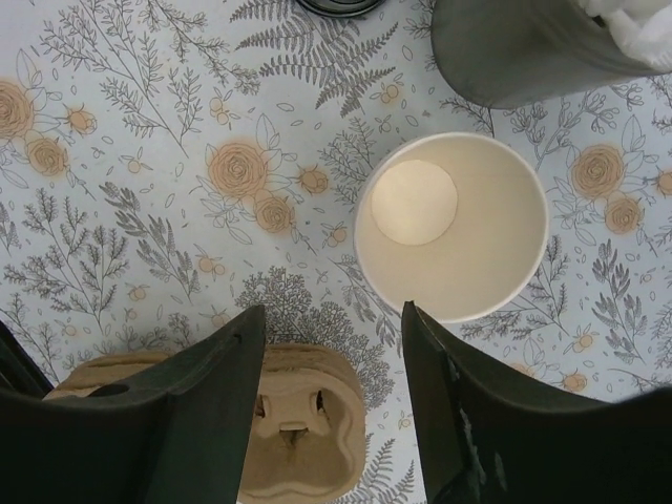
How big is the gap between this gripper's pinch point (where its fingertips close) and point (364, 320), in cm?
18.8

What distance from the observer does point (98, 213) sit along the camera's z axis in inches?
12.29

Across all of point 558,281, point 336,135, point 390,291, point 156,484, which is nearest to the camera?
point 156,484

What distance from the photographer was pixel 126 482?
5.7 centimetres

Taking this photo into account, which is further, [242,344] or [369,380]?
[369,380]

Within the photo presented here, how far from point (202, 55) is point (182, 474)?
286 mm

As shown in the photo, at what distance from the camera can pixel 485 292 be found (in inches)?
7.99

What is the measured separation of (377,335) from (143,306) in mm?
190

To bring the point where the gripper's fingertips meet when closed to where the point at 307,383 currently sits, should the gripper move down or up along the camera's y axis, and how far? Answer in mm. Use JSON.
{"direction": "down", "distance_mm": 60}

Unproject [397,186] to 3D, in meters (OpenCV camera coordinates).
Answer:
(0.043, -0.049, 0.291)

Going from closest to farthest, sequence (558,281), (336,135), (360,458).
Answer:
1. (360,458)
2. (336,135)
3. (558,281)

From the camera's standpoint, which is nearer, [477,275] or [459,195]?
[477,275]

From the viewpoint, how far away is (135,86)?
11.39 inches

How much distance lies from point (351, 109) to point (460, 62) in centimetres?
7.9

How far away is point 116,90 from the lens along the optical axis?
0.290 m

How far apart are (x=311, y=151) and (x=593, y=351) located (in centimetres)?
28.1

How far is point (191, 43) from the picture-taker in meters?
0.282

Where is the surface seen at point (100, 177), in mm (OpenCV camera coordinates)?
(-176, -59, 305)

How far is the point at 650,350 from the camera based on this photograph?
33.8 centimetres

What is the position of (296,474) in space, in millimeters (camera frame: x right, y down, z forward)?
(-28, 152, 286)

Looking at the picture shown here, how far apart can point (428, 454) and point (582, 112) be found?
288mm

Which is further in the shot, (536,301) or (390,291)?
(536,301)

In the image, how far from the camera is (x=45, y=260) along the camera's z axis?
32.2cm

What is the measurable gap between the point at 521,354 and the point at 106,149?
0.361 m

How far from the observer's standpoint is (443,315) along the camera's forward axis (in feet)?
0.662

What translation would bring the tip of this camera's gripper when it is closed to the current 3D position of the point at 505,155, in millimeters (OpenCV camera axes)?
(75, -63, 30)

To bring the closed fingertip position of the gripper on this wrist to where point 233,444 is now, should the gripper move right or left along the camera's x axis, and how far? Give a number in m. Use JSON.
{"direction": "left", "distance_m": 0.024}
